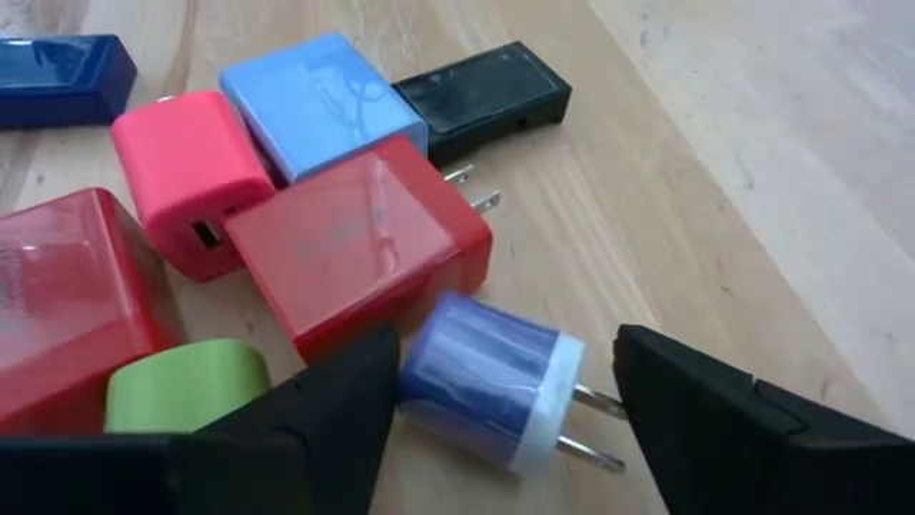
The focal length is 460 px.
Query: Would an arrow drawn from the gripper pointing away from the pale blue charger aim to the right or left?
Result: right
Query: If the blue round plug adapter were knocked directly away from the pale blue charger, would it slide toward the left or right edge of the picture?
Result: right
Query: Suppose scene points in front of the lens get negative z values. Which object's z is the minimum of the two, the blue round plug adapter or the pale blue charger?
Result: the pale blue charger
